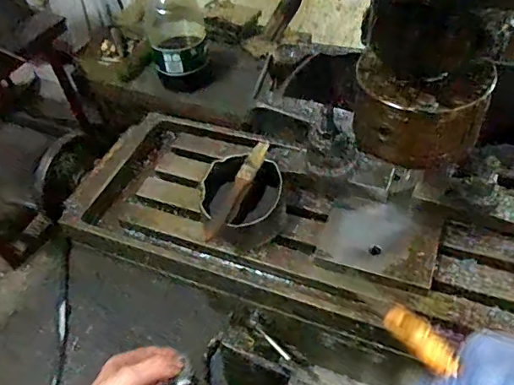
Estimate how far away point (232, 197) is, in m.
0.55
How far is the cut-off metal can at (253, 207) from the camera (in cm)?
59.1
